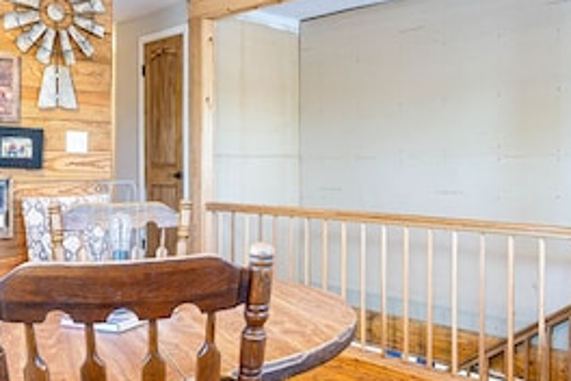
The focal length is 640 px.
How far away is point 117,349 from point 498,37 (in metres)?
3.80

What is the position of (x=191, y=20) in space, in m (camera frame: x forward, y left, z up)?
(4.74, 0.69, 1.27)

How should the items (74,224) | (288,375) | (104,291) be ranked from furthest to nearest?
1. (74,224)
2. (288,375)
3. (104,291)

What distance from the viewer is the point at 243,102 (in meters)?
5.43

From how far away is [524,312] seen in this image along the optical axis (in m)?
4.41

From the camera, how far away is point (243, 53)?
542 centimetres

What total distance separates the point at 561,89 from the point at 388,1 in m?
1.64

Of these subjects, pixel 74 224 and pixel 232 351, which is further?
pixel 74 224

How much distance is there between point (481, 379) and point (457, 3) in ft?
9.11

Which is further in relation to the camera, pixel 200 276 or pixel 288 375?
pixel 288 375

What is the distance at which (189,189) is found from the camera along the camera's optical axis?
4.82m

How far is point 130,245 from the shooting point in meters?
1.86

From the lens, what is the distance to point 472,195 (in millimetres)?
4649

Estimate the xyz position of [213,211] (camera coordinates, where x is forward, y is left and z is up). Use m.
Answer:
(4.61, 0.51, -0.14)

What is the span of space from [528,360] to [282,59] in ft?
10.5

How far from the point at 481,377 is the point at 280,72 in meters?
3.39

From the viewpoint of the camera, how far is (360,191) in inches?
212

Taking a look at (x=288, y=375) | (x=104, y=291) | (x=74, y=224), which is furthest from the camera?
(x=74, y=224)

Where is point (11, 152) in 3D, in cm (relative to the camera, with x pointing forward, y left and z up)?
(346, 145, 21)

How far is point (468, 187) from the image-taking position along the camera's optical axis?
15.3 feet

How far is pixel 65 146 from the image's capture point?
144 inches

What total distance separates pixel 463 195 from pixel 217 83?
2140mm
